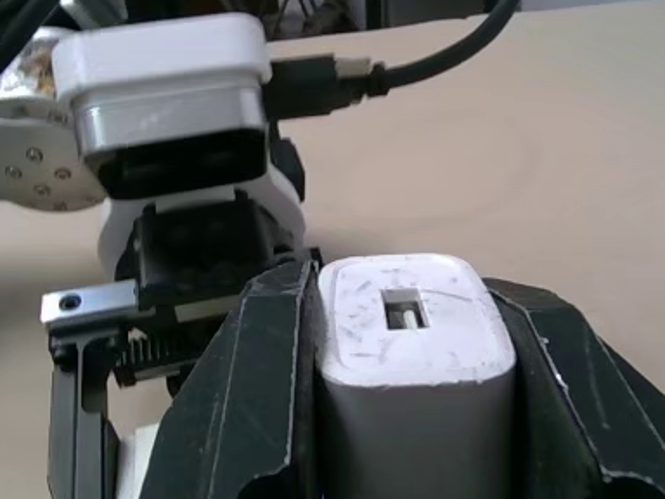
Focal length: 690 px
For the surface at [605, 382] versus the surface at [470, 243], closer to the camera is the surface at [605, 382].
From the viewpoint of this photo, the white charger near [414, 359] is 73 millimetres away.
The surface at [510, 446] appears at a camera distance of 76 millimetres.
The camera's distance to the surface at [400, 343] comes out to 76 millimetres.
